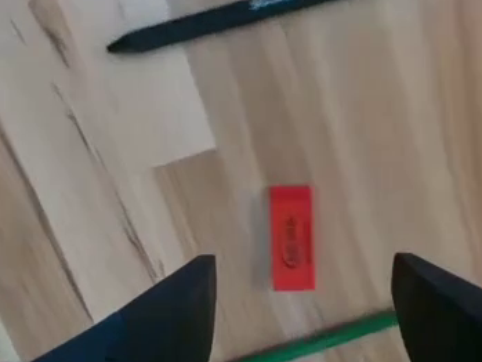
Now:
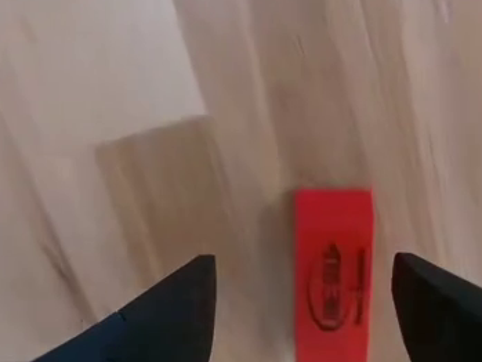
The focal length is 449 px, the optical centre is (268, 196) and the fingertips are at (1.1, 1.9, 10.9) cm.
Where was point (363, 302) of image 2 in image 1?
[311, 250]
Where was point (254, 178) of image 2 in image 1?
[245, 183]
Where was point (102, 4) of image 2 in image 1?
[156, 89]
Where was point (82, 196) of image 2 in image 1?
[146, 198]
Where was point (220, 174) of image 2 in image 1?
[225, 181]
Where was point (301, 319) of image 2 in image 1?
[275, 261]
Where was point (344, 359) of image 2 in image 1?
[302, 285]
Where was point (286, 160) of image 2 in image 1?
[262, 171]
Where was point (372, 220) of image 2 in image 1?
[312, 203]
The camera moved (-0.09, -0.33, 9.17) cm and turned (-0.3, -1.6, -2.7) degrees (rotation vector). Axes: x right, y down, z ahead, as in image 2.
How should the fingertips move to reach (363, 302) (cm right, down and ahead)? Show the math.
Match in image 1: (311, 250)
Lens distortion: small
Without the rotation = (311, 250) rotated by (0.3, 1.6, 2.7) degrees = (321, 250)
Parallax in y = 250 − 302 = -52 px
Pixels from centre = 250 − 196 = 54 px
Depth = (focal length × move down − pixels from centre × move ahead) / parallax = (449 × (-0.33) − 54 × 9.17) / (-52) = (-148.17 − 495.18) / (-52) = -643.35 / (-52) = 12.4 cm
Right of the camera = (x − centre x) × depth / focal length = (363 − 268) × 12.4 / 449 = 2.6 cm
Down from the camera = (y − centre y) × depth / focal length = (302 − 196) × 12.4 / 449 = 2.9 cm
Offset = (right, down, depth) − fingertips = (2.6, 2.9, 12.4) − (1.1, 1.9, 10.9) = (1.5, 1.0, 1.5) cm
Is that point where the fingertips would close? maybe
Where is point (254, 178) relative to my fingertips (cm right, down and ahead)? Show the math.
Match in image 1: (245, 183)
Lens distortion: small
Without the rotation = (245, 183) rotated by (0.3, 1.6, 2.7) degrees = (258, 180)
Parallax in x = 258 − 254 = 4 px, too small to triangulate
Depth by eye ≈ 12.0 cm
Right of the camera = (x − centre x) × depth / focal length = (254 − 268) × 12.0 / 449 = -0.4 cm
Down from the camera = (y − centre y) × depth / focal length = (178 − 196) × 12.0 / 449 = -0.5 cm
Offset = (right, down, depth) − fingertips = (-0.4, -0.5, 12.0) − (1.1, 1.9, 10.9) = (-1.5, -2.4, 1.1) cm
Is that point where the fingertips would close? no
